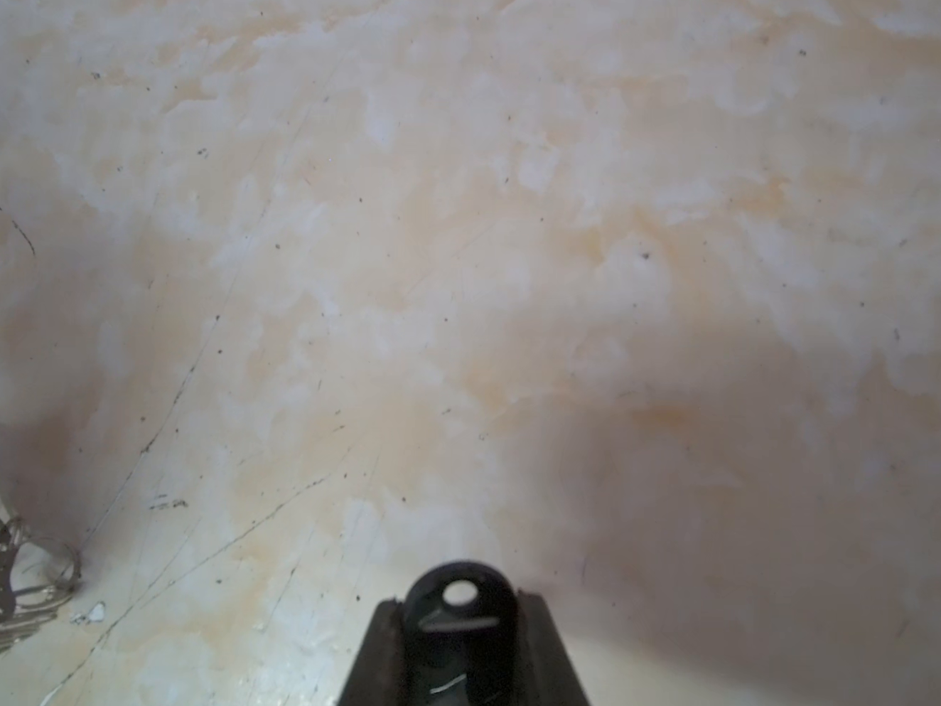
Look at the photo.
<question>How far away from the fingertips is the small black oblong fob located at (458, 677), in m? Answer in a sentence.</question>
<answer>The distance separating the small black oblong fob located at (458, 677) from the fingertips is 0.012 metres.</answer>
